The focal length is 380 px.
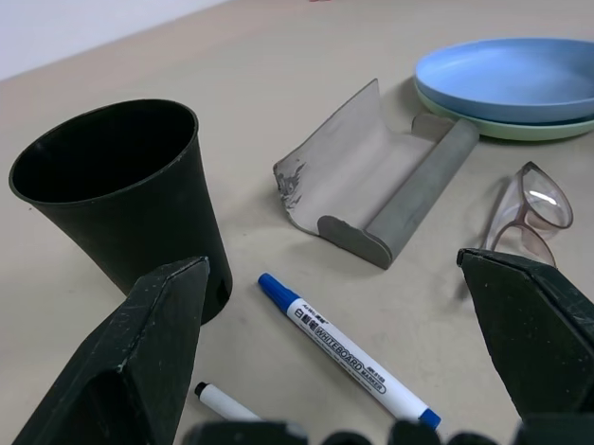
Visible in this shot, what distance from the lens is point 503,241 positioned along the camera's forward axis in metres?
0.232

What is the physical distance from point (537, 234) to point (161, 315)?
240 millimetres

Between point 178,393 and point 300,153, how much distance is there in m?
0.206

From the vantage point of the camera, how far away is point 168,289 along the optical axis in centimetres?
7.6

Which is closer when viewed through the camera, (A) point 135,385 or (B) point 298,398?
(A) point 135,385

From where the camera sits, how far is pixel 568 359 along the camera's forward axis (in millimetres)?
64

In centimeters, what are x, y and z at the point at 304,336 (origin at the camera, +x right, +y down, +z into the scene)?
(0.4, 6.2, 20.4)

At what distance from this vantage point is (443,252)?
23.1cm

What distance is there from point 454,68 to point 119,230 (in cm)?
36.5

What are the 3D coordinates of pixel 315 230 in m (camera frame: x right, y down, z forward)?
(0.012, 0.005, 0.251)

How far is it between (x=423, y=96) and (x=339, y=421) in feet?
0.918

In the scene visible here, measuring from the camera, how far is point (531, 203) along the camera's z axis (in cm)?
25.0

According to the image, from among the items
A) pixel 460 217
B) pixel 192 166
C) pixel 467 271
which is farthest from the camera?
pixel 460 217

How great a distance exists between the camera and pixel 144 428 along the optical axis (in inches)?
2.48

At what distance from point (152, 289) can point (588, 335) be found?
0.258ft

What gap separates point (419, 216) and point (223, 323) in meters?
0.135

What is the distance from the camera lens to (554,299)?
0.068 m

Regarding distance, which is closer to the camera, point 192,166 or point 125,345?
point 125,345

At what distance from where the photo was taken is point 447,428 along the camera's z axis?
0.545 ft

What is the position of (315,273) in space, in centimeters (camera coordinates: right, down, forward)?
(1.1, 3.1, 22.9)

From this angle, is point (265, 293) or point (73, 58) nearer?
point (265, 293)

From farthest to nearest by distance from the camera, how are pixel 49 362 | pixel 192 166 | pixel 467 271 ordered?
pixel 49 362 > pixel 192 166 > pixel 467 271

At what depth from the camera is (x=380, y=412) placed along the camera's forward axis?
0.174 meters
